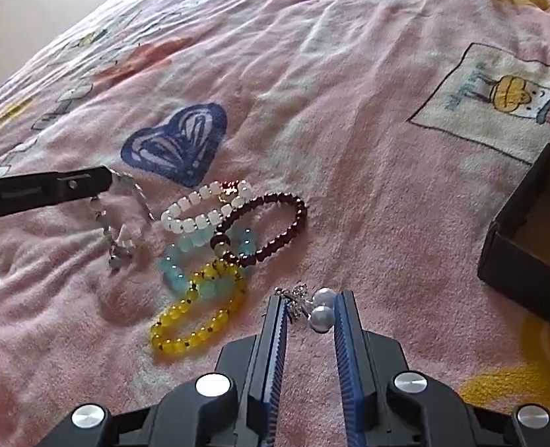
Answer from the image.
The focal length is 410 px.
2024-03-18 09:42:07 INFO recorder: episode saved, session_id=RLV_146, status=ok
Operator: Does pixel (464, 29) lie beyond 200 millimeters of the camera?
Robot: Yes
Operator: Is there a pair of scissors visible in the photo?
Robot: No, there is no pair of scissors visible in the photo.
Operator: Guess how far the open black cardboard box at (519, 257) is from the lens. (Unit: millimeters) Reply in plain English.
Robot: Looking through the camera, the open black cardboard box at (519, 257) is about 168 millimeters away.
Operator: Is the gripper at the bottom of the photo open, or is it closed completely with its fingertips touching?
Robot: The gripper is partly open, with a gap between its fingertips.
Operator: What's the range from the camera to pixel (205, 84) (millimeters)? Reply in plain English.
Robot: Seen from the camera, pixel (205, 84) lies at a depth of 450 millimeters.
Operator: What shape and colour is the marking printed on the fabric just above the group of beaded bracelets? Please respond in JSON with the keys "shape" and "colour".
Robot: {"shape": "heart", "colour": "blue"}
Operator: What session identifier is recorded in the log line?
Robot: The session identifier recorded in the log line is RLV_146.
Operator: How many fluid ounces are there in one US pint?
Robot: 16 US fluid ounces
